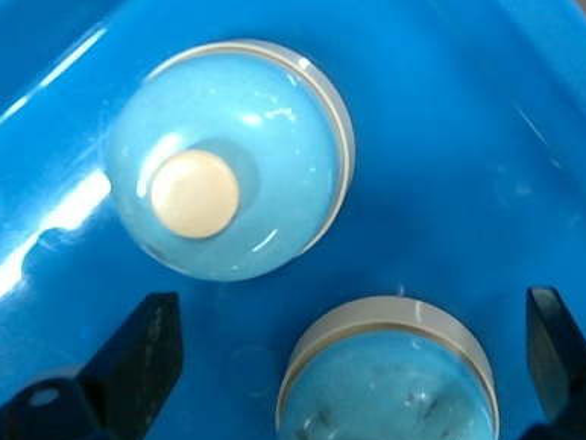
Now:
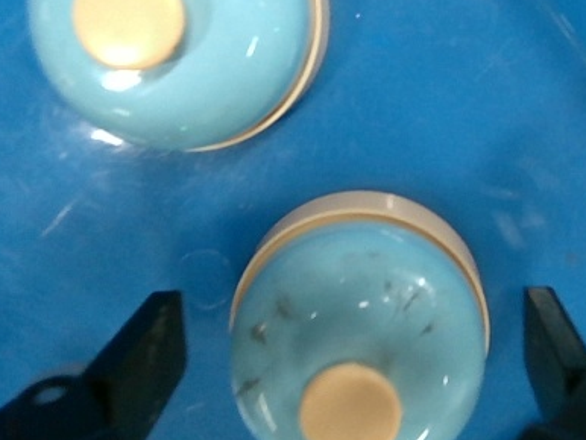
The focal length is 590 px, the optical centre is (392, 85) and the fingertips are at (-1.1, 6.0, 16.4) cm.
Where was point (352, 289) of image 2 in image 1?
[381, 401]
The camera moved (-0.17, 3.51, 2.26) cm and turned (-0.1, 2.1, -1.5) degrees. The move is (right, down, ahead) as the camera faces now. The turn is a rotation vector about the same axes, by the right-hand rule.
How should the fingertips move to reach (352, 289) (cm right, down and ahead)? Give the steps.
Match in image 1: (381, 401)
Lens distortion: small
Without the rotation = (381, 401) rotated by (0.1, -2.1, 1.5) degrees = (351, 400)
Shift in y = 400 - 289 = 111 px
Pixels from centre = 400 - 85 = 315 px
Depth = (focal length * move down - pixels from centre * move ahead) / shift = (590 * 3.51 - 315 * 2.26) / 111 = (2070.9 - 711.9) / 111 = 1359 / 111 = 12.2 cm
Right of the camera = (x - centre x) * depth / focal length = (352 - 392) * 12.2 / 590 = -0.8 cm
Down from the camera = (y - centre y) * depth / focal length = (289 - 85) * 12.2 / 590 = 4.2 cm
Offset = (right, down, depth) - fingertips = (-0.8, 4.2, 12.2) - (-1.1, 6.0, 16.4) = (0.3, -1.8, -4.2) cm
Between the fingers? no
